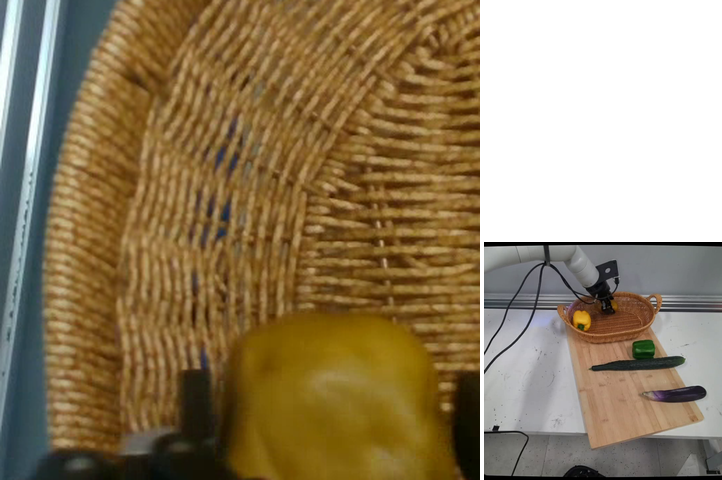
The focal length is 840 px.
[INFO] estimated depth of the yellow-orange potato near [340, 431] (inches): 6.7
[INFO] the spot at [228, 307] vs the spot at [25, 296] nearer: spot at [228, 307]
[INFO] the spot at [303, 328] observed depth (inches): 7.3
